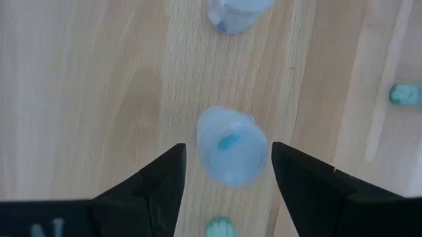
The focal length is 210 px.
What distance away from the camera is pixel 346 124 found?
211mm

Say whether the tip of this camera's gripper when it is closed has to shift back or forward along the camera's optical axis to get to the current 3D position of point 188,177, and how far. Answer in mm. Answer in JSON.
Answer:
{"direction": "forward", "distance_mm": 49}

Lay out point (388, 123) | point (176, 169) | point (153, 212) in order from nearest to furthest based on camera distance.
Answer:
point (153, 212) < point (176, 169) < point (388, 123)

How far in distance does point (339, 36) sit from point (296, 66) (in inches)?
1.96

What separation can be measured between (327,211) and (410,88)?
215 mm

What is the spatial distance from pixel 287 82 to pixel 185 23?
0.275 feet

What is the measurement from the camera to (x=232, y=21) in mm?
127

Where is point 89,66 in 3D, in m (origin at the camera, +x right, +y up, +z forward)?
(-0.083, 0.035, 0.143)

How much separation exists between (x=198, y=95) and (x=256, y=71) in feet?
0.149

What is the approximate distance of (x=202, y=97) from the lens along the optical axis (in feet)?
0.498

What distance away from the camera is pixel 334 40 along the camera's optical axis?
0.199 m

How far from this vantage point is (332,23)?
0.197m

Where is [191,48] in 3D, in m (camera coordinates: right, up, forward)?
(-0.014, 0.047, 0.147)

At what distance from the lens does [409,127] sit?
0.218 metres

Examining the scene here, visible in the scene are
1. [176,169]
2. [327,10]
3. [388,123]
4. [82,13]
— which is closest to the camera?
[176,169]

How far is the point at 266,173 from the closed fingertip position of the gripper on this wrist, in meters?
0.067

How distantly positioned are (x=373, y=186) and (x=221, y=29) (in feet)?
0.393

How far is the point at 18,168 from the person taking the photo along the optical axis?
148mm

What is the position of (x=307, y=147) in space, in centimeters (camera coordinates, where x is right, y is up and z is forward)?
(9.6, -3.1, 21.1)

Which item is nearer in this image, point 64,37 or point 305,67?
point 64,37

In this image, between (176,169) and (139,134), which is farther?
(139,134)

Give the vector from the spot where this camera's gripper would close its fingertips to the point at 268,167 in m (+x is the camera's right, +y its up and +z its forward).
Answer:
(0.034, -0.020, 0.053)

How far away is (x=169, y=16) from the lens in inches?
5.63

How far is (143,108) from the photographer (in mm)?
149

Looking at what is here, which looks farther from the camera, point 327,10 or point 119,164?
point 327,10

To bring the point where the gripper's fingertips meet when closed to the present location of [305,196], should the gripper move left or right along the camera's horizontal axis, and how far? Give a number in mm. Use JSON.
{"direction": "right", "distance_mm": 24}

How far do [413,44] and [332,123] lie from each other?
110 millimetres
